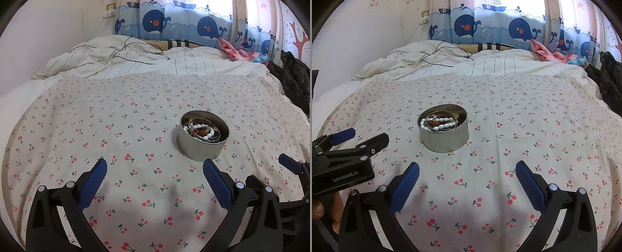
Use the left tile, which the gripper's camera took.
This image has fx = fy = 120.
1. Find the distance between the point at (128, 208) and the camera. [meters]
0.140 meters
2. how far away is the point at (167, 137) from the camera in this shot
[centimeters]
23.8 centimeters
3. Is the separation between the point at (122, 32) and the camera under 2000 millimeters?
Yep
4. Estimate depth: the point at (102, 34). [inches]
28.2 inches
